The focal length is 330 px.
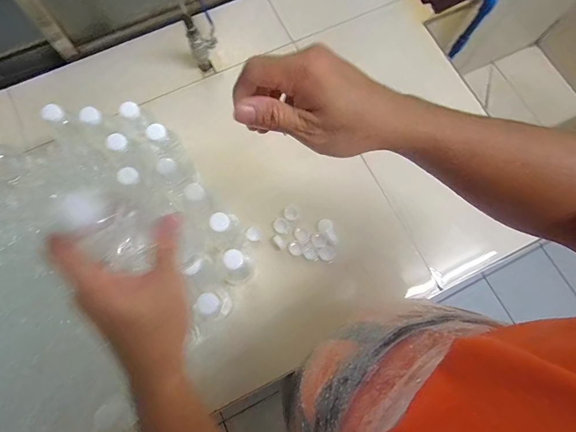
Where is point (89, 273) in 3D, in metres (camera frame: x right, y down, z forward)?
(-0.141, 0.041, 0.225)

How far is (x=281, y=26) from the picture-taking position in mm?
987

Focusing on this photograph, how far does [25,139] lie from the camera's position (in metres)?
0.648

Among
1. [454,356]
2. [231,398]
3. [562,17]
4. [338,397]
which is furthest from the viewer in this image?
[562,17]

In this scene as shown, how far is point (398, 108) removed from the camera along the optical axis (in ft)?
0.859

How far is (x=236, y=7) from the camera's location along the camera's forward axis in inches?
37.89

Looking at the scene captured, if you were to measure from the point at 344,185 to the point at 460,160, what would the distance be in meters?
0.408

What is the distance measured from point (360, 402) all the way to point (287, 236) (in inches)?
14.01

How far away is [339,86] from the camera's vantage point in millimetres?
237

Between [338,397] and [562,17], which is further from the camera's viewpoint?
[562,17]

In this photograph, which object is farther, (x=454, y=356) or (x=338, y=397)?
(x=338, y=397)

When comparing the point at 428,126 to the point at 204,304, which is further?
the point at 204,304

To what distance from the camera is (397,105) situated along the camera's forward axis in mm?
262

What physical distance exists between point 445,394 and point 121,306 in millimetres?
248

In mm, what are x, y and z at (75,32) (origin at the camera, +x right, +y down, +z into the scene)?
(-445, -383, 659)

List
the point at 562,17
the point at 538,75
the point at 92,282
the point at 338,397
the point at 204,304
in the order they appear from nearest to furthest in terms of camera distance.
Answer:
1. the point at 92,282
2. the point at 338,397
3. the point at 204,304
4. the point at 562,17
5. the point at 538,75

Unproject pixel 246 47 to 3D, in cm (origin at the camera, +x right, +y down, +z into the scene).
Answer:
(-13.2, -52.9, 102.4)

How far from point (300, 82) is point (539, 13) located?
146.4 cm

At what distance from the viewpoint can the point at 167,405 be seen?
25.4 centimetres

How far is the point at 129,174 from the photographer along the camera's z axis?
460 mm

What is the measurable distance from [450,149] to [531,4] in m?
1.367

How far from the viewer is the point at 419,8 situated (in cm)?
80.6

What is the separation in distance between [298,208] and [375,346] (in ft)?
1.340
